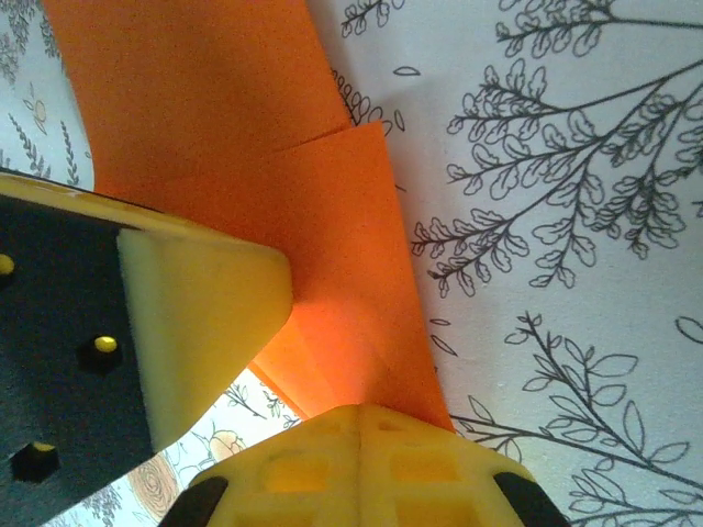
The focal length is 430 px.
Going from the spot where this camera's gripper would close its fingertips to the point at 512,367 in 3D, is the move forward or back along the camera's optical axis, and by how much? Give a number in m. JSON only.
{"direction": "back", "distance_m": 0.020}

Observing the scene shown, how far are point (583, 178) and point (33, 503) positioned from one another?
0.09 m

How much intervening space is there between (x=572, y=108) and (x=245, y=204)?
0.223ft

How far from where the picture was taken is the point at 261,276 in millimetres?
84

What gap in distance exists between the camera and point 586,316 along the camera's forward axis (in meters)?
0.07

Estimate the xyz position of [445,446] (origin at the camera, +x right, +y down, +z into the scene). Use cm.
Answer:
(1.5, 3.1, 7.1)

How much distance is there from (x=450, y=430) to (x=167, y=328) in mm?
54

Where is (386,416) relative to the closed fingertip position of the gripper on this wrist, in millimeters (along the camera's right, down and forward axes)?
(5, -6, -10)

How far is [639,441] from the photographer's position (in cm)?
6.4

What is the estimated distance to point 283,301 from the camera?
91mm

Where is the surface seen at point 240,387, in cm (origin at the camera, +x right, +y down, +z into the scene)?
(-3.1, 3.4, 11.7)

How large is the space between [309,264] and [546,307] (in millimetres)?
46

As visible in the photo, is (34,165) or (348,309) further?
(34,165)

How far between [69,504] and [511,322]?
0.07 meters

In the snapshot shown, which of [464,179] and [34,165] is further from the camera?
[34,165]

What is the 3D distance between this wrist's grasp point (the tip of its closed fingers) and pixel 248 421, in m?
0.04

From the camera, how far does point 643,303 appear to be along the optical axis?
60 millimetres

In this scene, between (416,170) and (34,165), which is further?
(34,165)

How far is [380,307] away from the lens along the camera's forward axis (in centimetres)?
8.2

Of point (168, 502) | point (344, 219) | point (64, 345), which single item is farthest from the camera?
point (168, 502)

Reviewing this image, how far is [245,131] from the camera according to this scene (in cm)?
9.3

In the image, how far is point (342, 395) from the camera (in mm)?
93

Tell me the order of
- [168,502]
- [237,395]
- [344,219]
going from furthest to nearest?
1. [168,502]
2. [237,395]
3. [344,219]

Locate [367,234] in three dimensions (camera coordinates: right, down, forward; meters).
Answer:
(0.002, -0.005, 0.081)

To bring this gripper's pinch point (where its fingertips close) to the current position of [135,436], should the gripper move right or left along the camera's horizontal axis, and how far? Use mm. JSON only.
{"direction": "left", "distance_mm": 34}

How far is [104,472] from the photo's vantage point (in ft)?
0.21

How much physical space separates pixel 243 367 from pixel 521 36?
0.235ft
